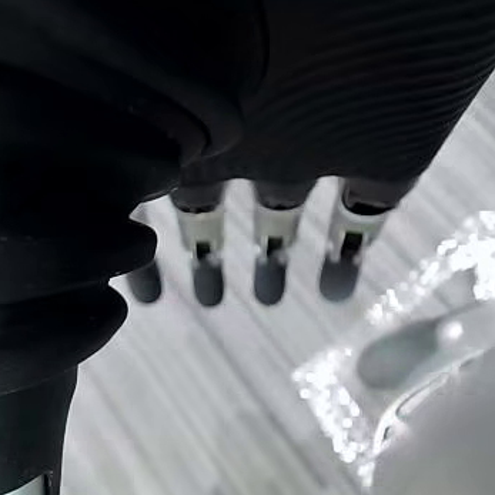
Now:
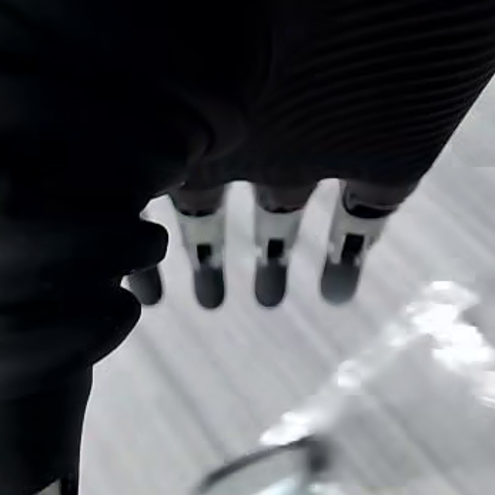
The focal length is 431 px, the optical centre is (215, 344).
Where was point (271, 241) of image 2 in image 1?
on the gripper
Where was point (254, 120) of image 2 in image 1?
on the gripper
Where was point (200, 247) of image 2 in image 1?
on the gripper
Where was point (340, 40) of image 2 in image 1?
on the gripper
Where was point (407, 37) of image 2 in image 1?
on the gripper
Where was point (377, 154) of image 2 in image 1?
on the gripper
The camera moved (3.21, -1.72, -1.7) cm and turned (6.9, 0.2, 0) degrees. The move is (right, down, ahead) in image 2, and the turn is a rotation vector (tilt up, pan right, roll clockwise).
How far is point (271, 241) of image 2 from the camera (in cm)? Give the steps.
Match in image 1: it moves with the camera, so can't triangulate
Depth ≈ 17.3 cm
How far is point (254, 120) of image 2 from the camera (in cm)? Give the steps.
Match in image 1: it moves with the camera, so can't triangulate
Depth ≈ 7.5 cm
